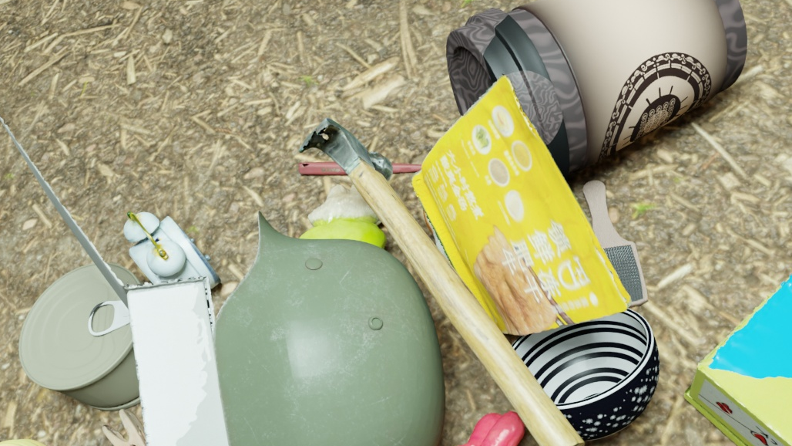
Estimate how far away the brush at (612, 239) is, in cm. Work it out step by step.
Opposite edges: (586, 182), (646, 302)
Physical size across the line of sight ≈ 12.1 cm
Apparent size = √((646 - 586)² + (302 - 182)²) = 134 px
Focal length ≈ 710 px
Distance = focal length × physical size / apparent size = 710 × 12.1 / 134 = 64.1 cm
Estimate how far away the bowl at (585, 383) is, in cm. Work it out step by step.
Opposite edges: (524, 364), (652, 332)
Physical size across the line of sight ≈ 10.3 cm
Apparent size = √((652 - 524)² + (364 - 332)²) = 132 px
Distance = focal length × physical size / apparent size = 710 × 10.3 / 132 = 55.4 cm
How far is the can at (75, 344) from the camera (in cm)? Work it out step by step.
Opposite edges: (93, 264), (94, 407)
Physical size across the line of sight ≈ 13.8 cm
Apparent size = √((94 - 93)² + (407 - 264)²) = 143 px
Distance = focal length × physical size / apparent size = 710 × 13.8 / 143 = 68.5 cm
